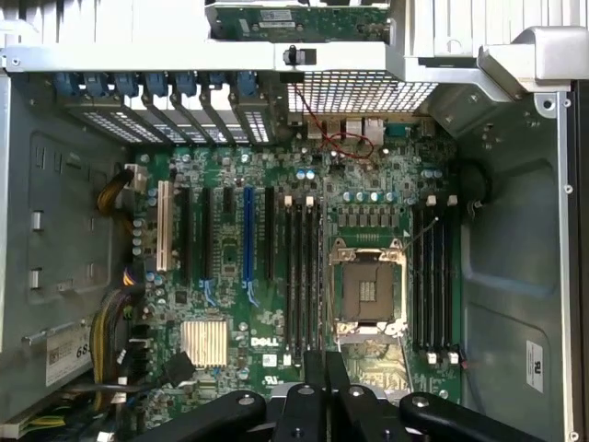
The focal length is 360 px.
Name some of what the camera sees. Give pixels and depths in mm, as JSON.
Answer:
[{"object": "motherboard", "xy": [369, 175], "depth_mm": 359}]

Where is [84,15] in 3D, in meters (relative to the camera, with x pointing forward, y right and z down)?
(0.384, -0.225, -0.225)

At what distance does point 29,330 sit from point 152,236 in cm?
14.2

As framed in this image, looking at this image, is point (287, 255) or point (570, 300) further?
point (287, 255)

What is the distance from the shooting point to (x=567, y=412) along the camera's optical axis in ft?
0.67

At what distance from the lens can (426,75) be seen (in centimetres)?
22.4

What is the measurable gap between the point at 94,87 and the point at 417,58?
0.699 ft

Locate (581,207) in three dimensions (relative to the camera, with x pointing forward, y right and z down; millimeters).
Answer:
(204, 164, -10)

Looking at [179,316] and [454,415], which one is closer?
[454,415]

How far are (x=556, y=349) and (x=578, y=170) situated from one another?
10.6 centimetres

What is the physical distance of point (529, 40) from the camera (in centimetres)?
21.5

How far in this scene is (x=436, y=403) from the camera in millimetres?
90

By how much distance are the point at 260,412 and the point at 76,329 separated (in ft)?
0.84

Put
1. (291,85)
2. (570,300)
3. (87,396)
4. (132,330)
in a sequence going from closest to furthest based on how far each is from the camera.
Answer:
1. (570,300)
2. (291,85)
3. (87,396)
4. (132,330)

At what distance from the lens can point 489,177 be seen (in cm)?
30.4

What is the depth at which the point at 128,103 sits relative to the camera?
0.26 meters

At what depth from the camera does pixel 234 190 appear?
14.19 inches

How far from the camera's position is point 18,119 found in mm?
220
